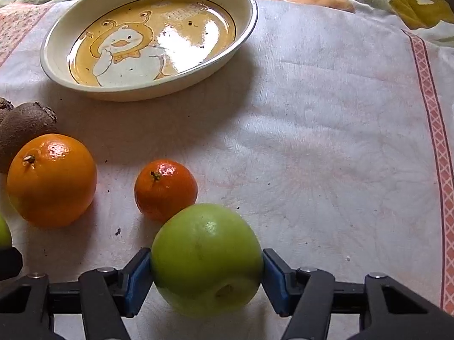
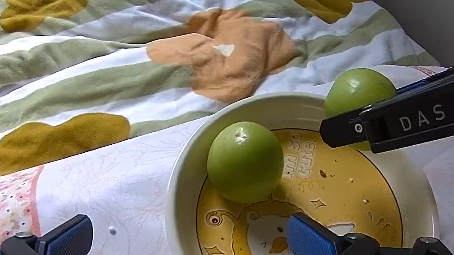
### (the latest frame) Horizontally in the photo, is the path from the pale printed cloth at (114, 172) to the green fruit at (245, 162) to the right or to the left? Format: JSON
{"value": "right"}

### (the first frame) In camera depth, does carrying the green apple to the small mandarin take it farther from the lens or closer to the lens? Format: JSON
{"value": "farther"}

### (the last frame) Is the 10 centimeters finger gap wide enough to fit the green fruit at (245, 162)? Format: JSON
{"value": true}

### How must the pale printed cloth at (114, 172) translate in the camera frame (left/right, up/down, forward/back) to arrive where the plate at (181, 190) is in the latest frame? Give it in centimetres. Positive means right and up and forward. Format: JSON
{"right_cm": 5.6, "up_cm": -0.8, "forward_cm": -4.7}

